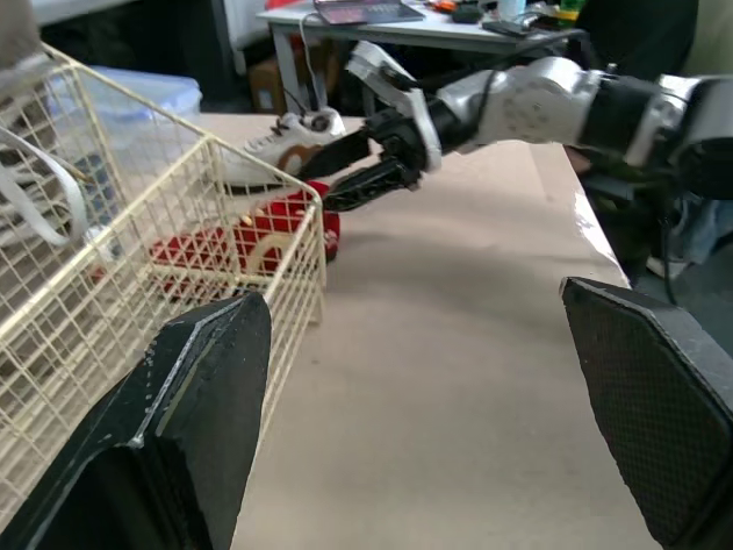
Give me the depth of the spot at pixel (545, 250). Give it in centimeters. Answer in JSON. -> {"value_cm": 42.0}
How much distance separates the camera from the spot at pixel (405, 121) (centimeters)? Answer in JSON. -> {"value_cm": 34.5}
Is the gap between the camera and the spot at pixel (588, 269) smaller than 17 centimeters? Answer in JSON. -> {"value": false}
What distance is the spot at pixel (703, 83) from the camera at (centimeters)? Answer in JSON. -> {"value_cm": 29.7}
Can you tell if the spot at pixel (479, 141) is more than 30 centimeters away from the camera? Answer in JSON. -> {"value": true}
